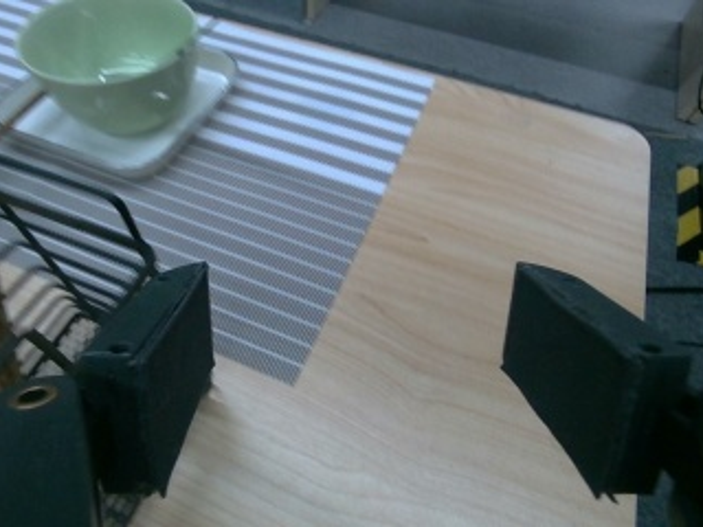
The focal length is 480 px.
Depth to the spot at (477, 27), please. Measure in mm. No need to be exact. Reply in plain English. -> Along the camera's viewing axis, the spot at (477, 27) is 1579 millimeters out.
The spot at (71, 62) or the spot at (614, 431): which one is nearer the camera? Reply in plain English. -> Comparing the spot at (71, 62) and the spot at (614, 431), the smaller distance from the camera belongs to the spot at (614, 431).
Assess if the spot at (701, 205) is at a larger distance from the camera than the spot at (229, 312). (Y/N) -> Y
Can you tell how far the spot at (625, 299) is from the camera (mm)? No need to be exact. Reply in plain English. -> The range from the camera to the spot at (625, 299) is 307 millimeters.
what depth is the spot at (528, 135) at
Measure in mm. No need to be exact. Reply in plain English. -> From where the picture was taken, the spot at (528, 135) is about 388 millimeters away.
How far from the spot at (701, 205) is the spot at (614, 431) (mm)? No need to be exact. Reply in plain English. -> Between the spot at (614, 431) and the spot at (701, 205), the distance is 1340 millimeters.
